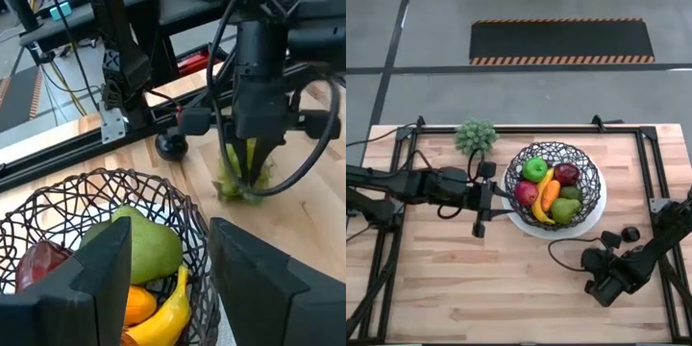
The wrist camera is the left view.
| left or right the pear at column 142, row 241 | Left |
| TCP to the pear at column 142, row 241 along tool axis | 18.8 centimetres |
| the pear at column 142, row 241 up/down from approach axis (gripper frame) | 12.1 centimetres down |
